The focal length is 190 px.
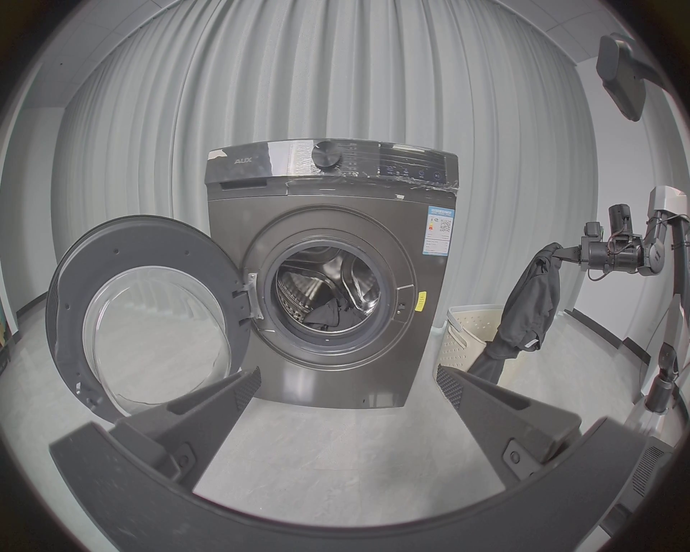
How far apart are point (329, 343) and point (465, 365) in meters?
0.484

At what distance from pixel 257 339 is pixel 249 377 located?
493mm

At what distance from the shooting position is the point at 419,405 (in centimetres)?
63.4

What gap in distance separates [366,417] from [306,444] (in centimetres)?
23.7

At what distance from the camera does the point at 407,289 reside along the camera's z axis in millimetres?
453

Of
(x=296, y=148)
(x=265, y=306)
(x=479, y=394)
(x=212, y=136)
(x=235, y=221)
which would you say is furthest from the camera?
(x=212, y=136)

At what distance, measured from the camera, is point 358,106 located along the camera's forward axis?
0.712 meters

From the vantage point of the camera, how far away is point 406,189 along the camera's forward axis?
1.190 ft

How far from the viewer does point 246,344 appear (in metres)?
0.444

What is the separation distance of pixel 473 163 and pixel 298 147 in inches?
38.48

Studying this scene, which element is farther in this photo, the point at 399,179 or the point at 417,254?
the point at 417,254

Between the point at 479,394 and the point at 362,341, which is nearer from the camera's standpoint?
the point at 479,394

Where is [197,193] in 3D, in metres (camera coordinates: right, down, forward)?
(-0.821, -0.459, 0.825)

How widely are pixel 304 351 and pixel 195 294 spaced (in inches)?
13.28

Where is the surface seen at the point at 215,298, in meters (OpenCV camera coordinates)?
(-0.283, 0.050, 0.358)

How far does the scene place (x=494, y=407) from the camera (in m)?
0.050

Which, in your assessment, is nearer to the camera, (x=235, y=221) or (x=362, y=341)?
(x=235, y=221)

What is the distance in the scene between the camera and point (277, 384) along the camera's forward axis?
0.580 metres

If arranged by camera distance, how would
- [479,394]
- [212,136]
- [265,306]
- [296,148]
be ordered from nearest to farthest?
[479,394] → [296,148] → [265,306] → [212,136]

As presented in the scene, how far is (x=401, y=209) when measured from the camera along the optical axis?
0.380m

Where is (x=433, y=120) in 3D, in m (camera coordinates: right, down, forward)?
(0.446, -0.784, 0.718)

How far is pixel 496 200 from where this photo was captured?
33.61 inches

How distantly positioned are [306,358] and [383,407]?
37.7 centimetres
